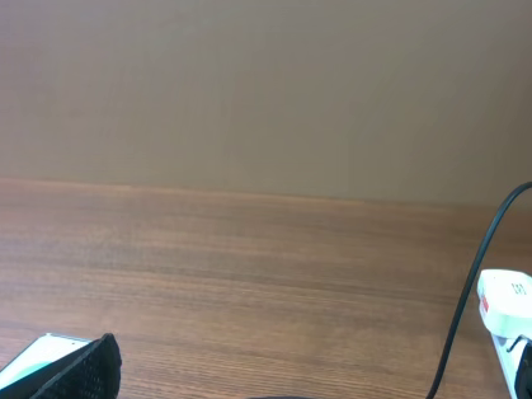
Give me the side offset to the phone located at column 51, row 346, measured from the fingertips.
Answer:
22.3 centimeters left.
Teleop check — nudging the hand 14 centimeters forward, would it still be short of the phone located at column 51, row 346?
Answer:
Yes.
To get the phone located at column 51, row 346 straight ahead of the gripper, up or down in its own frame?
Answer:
Down.
